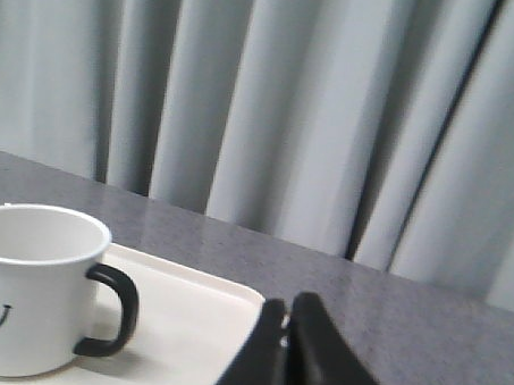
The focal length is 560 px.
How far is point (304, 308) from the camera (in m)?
0.105
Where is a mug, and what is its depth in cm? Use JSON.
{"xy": [30, 267], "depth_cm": 32.6}
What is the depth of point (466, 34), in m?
0.565
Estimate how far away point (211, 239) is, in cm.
63.6
